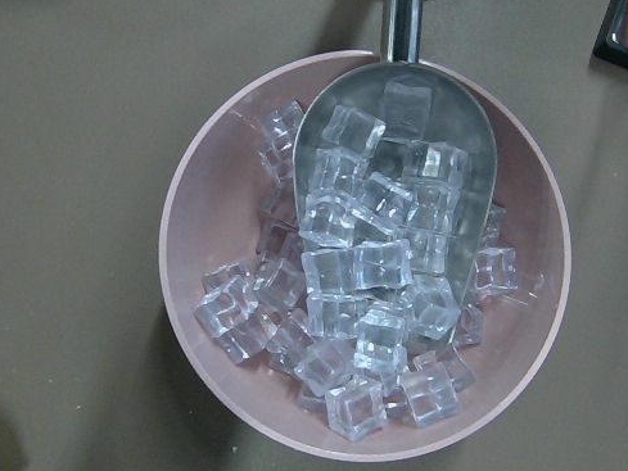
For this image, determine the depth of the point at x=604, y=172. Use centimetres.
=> Looks like 39.5 centimetres.
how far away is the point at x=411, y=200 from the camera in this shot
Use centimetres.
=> Roughly 29.8 centimetres from the viewpoint.
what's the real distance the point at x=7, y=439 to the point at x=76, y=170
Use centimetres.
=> Roughly 17.0 centimetres.
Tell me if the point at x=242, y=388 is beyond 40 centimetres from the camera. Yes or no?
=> no
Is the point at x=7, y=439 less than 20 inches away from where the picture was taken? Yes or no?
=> yes
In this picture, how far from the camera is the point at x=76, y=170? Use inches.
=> It's roughly 15.1 inches from the lens.
